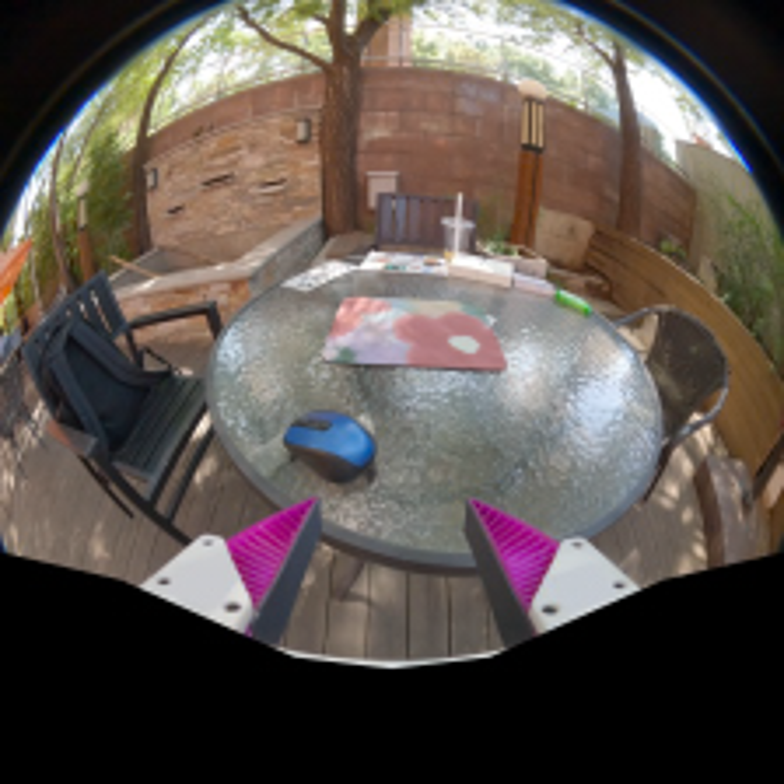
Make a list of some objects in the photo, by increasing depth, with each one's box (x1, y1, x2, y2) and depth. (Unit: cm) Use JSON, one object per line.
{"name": "blue computer mouse", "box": [284, 410, 374, 483], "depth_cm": 26.0}
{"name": "floral mouse pad", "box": [322, 298, 508, 371], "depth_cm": 46.2}
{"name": "green marker", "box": [553, 290, 592, 315], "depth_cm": 59.7}
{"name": "wooden bench", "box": [374, 192, 480, 252], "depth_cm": 128.3}

